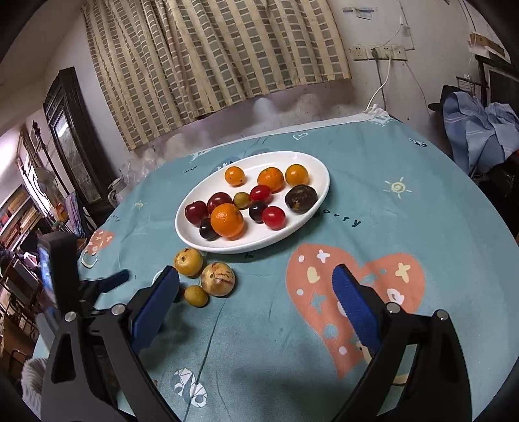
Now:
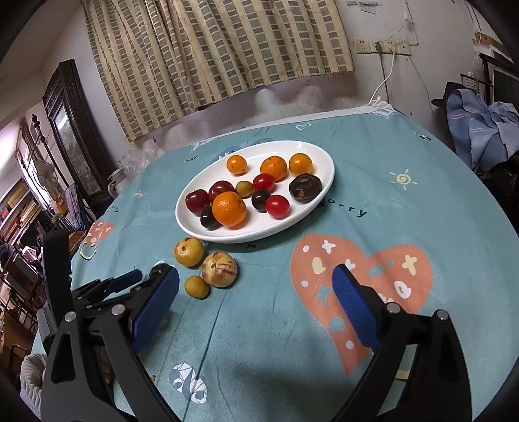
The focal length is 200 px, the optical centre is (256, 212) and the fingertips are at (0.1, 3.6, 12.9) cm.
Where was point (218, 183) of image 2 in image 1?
[217, 194]
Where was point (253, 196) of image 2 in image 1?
[250, 208]
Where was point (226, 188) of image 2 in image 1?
[224, 200]
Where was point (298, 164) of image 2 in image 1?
[294, 175]
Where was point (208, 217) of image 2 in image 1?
[207, 228]
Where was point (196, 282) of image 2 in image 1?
[196, 292]
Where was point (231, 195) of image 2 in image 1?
[229, 207]
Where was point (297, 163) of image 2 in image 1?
[293, 174]
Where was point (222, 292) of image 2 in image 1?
[220, 301]
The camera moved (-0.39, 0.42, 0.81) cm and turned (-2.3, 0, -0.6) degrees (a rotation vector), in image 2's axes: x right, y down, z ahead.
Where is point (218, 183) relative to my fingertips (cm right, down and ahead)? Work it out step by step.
Same point in image 1: (217, 194)
Lens distortion: small
Corrected for the turn = (217, 194) rotated by (2.3, 0, 0.6) degrees = (217, 185)
Shift in y = 185 − 183 = 2 px, too small to triangulate
Depth ≈ 29.6 cm
Right of the camera ≈ -5.8 cm
Down from the camera ≈ -4.4 cm
Offset = (right, down, depth) − fingertips = (-5.8, -4.4, 29.6) − (0.1, 3.6, 12.9) = (-5.9, -8.0, 16.7) cm
Between the fingers? no
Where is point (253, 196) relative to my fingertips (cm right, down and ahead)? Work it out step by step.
Same point in image 1: (250, 208)
Lens distortion: small
Corrected for the turn = (250, 208) rotated by (2.3, 0, 0.6) degrees = (250, 200)
Shift in y = 200 − 196 = 4 px, too small to triangulate
Depth ≈ 27.0 cm
Right of the camera = (x − centre x) × depth ÷ focal length = (253 − 256) × 27.0 ÷ 200 = -0.4 cm
Down from the camera = (y − centre y) × depth ÷ focal length = (196 − 212) × 27.0 ÷ 200 = -2.2 cm
Offset = (right, down, depth) − fingertips = (-0.4, -2.2, 27.0) − (0.1, 3.6, 12.9) = (-0.5, -5.8, 14.1) cm
Between the fingers? no
